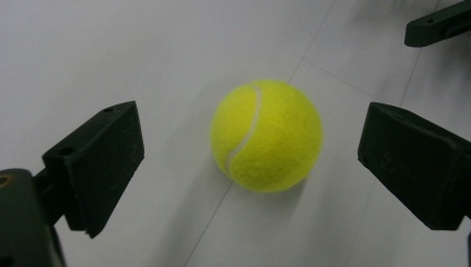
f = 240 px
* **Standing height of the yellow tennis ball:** 0.06m
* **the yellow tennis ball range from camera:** 0.12m
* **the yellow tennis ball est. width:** 0.06m
